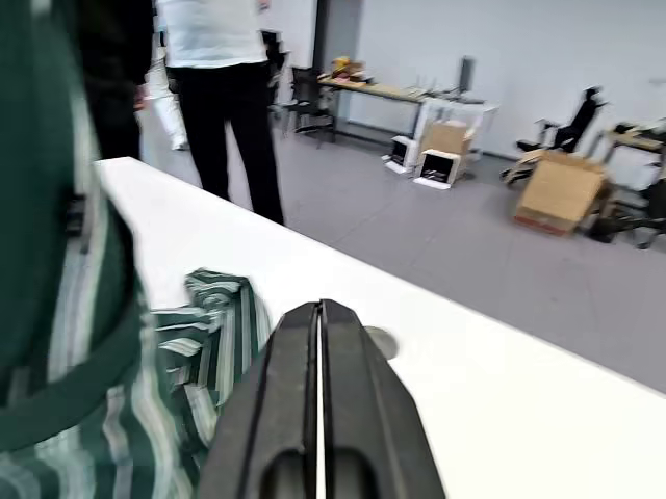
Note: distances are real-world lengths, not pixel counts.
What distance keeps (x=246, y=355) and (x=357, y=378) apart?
26.2cm

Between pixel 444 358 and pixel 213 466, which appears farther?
pixel 444 358

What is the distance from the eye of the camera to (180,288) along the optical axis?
37.8cm

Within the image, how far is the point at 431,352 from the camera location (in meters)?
0.336

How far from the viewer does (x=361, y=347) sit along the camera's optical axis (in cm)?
7.2

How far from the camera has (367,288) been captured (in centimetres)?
40.8

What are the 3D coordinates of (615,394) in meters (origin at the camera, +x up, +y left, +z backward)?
(-0.124, -0.286, -0.314)

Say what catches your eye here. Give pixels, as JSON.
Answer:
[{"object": "T-shirt", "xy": [157, 363]}]

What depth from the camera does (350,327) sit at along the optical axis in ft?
0.256

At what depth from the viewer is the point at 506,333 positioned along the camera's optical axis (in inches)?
14.38

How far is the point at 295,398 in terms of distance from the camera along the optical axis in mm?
62

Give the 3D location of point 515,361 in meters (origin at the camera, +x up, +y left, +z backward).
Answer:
(-0.095, -0.196, -0.335)

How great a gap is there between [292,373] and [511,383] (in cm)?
32.2

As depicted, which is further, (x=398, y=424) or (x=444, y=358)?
(x=444, y=358)

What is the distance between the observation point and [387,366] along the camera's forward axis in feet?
0.227
